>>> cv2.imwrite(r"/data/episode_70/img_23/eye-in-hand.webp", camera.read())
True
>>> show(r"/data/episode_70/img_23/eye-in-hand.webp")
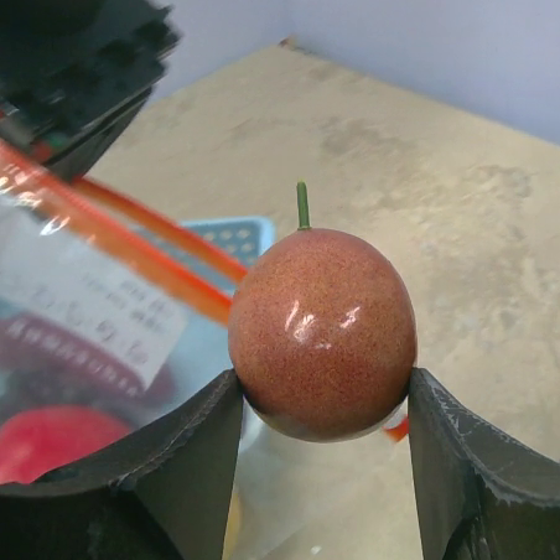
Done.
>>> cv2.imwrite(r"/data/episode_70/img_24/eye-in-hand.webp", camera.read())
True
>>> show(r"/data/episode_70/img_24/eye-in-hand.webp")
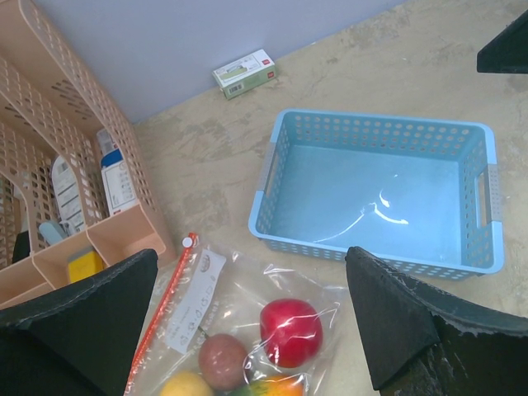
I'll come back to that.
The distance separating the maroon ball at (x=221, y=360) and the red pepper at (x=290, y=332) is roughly 4 inches.
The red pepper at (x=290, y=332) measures 3 inches across.
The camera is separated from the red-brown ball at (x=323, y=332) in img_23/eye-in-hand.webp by 5 inches.
